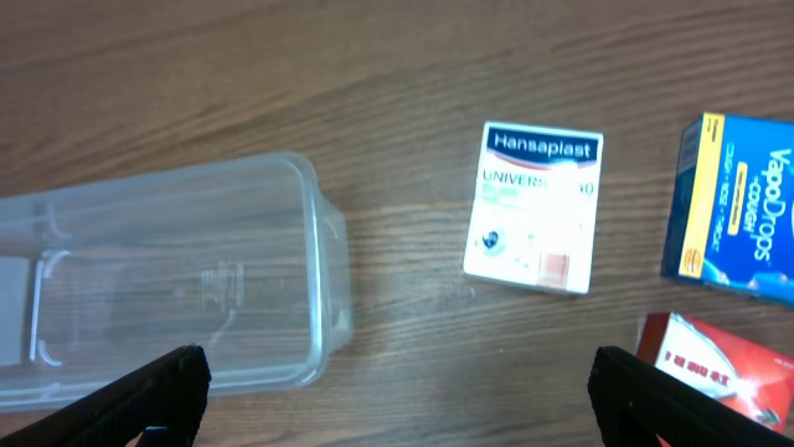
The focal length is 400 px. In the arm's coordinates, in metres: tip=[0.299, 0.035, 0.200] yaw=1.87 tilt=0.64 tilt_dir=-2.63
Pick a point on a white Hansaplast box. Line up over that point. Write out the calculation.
White Hansaplast box: at (539, 168)
Going straight down, the gripper lands at: (438, 322)
Gap right in the image ≈ 0.071 m
Gap up in the image ≈ 0.105 m
Image right, in the arm's axes = (cos(yaw), sin(yaw)) = (cos(1.87), sin(1.87)) = (-0.295, 0.956)
Image up, in the arm's axes = (-sin(yaw), cos(yaw)) = (-0.956, -0.295)
Move = gap right · image right + gap up · image up = 0.071 · (-0.295, 0.956) + 0.105 · (-0.956, -0.295) = (-0.121, 0.037) m
New position = tip + move = (0.299, 0.035) + (-0.121, 0.037) = (0.178, 0.072) m
Distance to move = √((-0.121)² + 0.037²) = 0.127 m
Lined up to begin with (within 0.02 m)? 0.127 ≥ 0.02, so no
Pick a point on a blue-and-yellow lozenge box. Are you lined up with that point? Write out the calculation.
Blue-and-yellow lozenge box: at (728, 247)
Going straight down, the gripper lands at: (438, 322)
Gap right in the image ≈ 0.183 m
Gap up in the image ≈ 0.049 m
Image right, in the arm's axes = (cos(yaw), sin(yaw)) = (cos(1.87), sin(1.87)) = (-0.295, 0.956)
Image up, in the arm's axes = (-sin(yaw), cos(yaw)) = (-0.956, -0.295)
Move = gap right · image right + gap up · image up = 0.183 · (-0.295, 0.956) + 0.049 · (-0.956, -0.295) = (-0.101, 0.160) m
New position = tip + move = (0.299, 0.035) + (-0.101, 0.160) = (0.198, 0.195) m
Distance to move = √((-0.101)² + 0.160²) = 0.189 m
Lined up (within 0.02 m)? 0.189 ≥ 0.02, so no
